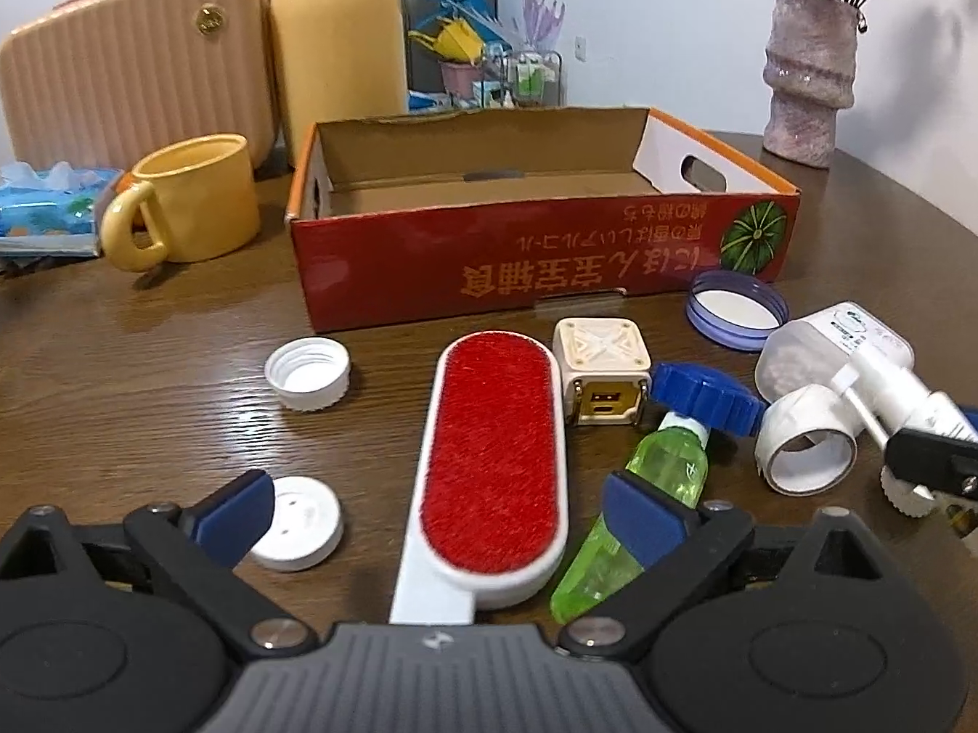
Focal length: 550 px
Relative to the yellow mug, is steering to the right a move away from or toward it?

away from

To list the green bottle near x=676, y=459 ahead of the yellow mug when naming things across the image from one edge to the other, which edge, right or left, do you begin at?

right

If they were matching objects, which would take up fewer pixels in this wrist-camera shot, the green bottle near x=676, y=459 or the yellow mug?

the yellow mug

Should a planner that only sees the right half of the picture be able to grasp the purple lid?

yes

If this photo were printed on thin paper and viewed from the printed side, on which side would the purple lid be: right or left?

right

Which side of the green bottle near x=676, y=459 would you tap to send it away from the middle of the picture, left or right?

left

